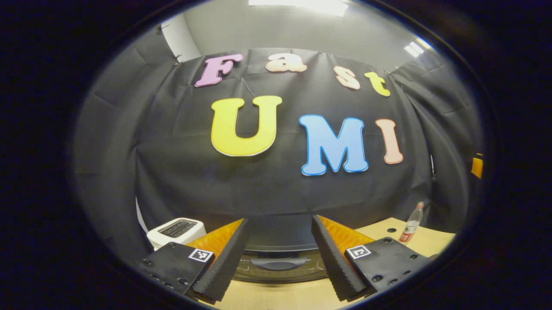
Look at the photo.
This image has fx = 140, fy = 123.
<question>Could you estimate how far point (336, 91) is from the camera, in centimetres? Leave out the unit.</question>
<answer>66.6</answer>
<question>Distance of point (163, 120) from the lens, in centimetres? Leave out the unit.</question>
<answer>58.1</answer>
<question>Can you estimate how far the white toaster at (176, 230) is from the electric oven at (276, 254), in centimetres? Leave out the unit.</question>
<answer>34.0</answer>
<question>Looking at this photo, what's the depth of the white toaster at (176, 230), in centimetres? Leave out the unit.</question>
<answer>30.4</answer>
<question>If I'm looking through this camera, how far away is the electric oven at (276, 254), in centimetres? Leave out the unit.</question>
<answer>22.9</answer>
